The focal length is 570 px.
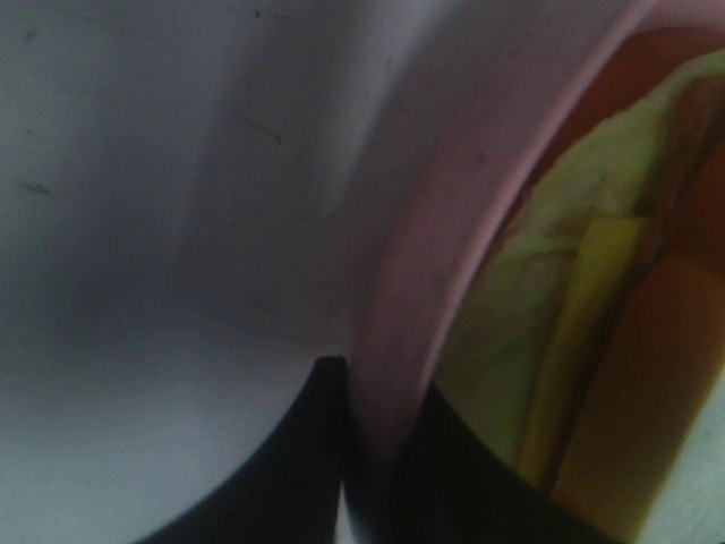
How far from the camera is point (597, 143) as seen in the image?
0.10 metres

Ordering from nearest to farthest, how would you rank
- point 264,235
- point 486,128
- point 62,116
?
point 486,128, point 62,116, point 264,235

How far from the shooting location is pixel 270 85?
11.8 cm

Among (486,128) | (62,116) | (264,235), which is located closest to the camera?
(486,128)

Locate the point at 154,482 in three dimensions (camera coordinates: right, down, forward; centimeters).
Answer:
(-4.9, 5.5, 13.5)

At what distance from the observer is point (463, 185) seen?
0.08 meters

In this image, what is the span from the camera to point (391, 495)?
8.6cm

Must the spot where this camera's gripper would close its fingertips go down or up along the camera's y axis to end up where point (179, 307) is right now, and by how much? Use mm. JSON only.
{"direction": "up", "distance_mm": 19}

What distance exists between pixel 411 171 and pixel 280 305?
0.155 feet

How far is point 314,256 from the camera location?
0.450 feet

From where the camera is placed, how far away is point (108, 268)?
11.3 cm

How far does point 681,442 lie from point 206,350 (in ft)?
0.32

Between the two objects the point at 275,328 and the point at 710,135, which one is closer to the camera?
the point at 710,135

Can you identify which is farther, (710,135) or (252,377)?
(252,377)

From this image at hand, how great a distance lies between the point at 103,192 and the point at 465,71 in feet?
0.29

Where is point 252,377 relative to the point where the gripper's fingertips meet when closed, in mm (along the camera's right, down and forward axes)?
(-27, 0, 20)

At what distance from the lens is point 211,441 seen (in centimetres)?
14.0

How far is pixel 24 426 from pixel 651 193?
0.422ft

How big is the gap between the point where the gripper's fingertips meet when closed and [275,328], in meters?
0.03

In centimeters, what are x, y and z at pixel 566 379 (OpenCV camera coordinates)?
(3.9, 2.5, 10.9)

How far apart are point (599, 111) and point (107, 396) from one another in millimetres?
113

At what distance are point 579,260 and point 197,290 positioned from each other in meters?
0.08

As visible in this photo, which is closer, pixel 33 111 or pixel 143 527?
pixel 33 111

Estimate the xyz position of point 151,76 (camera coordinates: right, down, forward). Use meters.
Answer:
(-0.039, -0.032, 0.106)

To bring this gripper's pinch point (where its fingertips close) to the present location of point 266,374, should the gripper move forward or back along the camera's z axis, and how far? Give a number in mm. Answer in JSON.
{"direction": "forward", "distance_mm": 21}

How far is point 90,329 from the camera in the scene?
0.12m

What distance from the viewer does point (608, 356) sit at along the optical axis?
105mm
